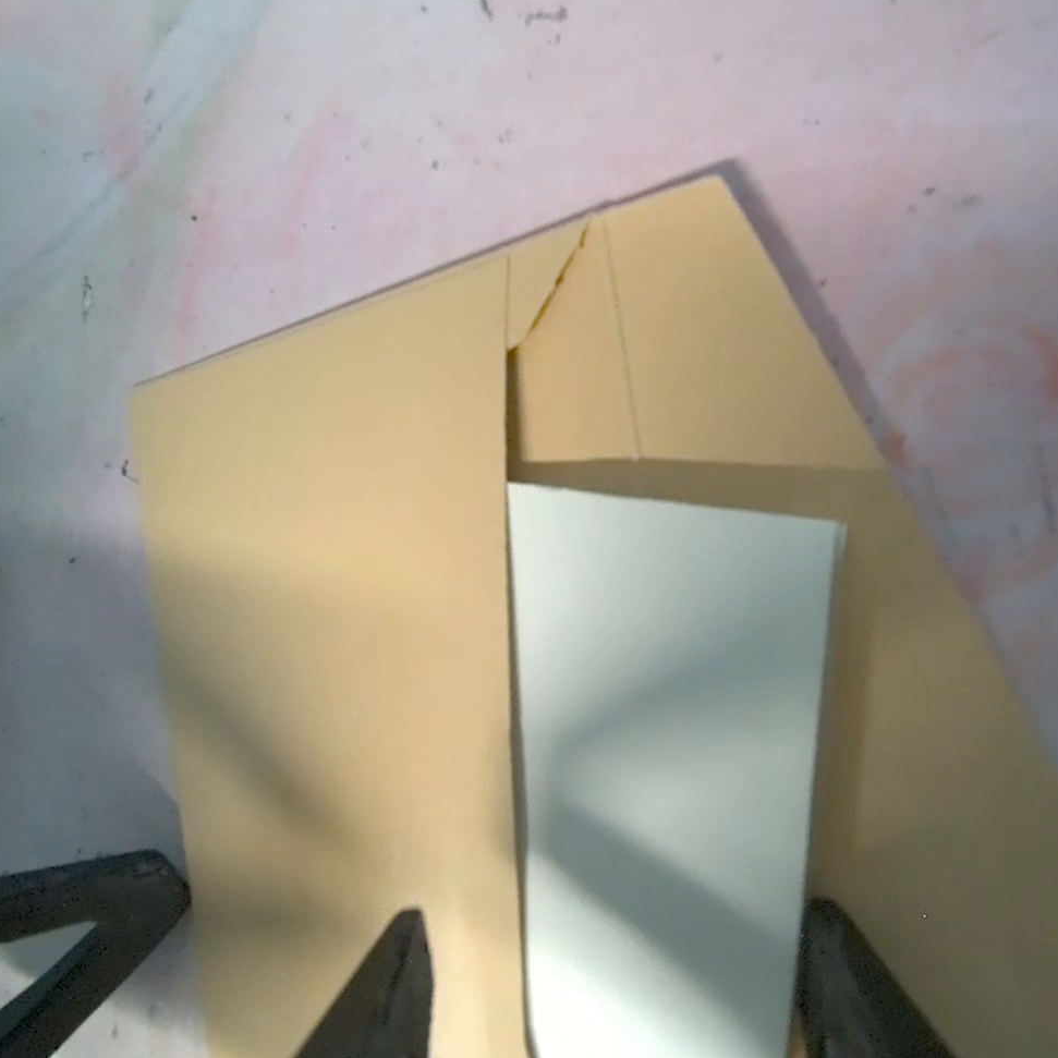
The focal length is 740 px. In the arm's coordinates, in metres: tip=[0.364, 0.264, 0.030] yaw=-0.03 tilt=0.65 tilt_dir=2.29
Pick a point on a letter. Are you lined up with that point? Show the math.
Letter: pixel (671, 745)
Where the gripper would land if it went straight down: (634, 904)
Offset right in the image ≈ 0.006 m
Offset up in the image ≈ 0.022 m
Image right, in the arm's axes = (cos(yaw), sin(yaw)) = (cos(-0.03), sin(-0.03)) = (1.000, -0.030)
Image up, in the arm's axes = (-sin(yaw), cos(yaw)) = (0.030, 1.000)
Move = offset right × image right + offset up × image up = 0.006 × (1.000, -0.030) + 0.022 × (0.030, 1.000) = (0.007, 0.022) m
New position = tip + move = (0.364, 0.264) + (0.007, 0.022) = (0.371, 0.286) m
Length of the move = √(0.007² + 0.022²) = 0.023 m
Lined up (within 0.02 m)? 0.023 ≥ 0.02, so no
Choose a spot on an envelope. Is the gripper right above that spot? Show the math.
Envelope: pixel (333, 576)
Where the gripper would land if it went straight down: (634, 904)
Offset right in the image ≈ -0.058 m
Offset up in the image ≈ 0.041 m
Image right, in the arm's axes = (cos(yaw), sin(yaw)) = (cos(-0.03), sin(-0.03)) = (1.000, -0.030)
Image up, in the arm's axes = (-sin(yaw), cos(yaw)) = (0.030, 1.000)
Move = offset right × image right + offset up × image up = -0.058 × (1.000, -0.030) + 0.041 × (0.030, 1.000) = (-0.057, 0.043) m
New position = tip + move = (0.364, 0.264) + (-0.057, 0.043) = (0.307, 0.307) m
Length of the move = √((-0.057)² + 0.043²) = 0.071 m
Lined up (within 0.02 m)? 0.071 ≥ 0.02, so no
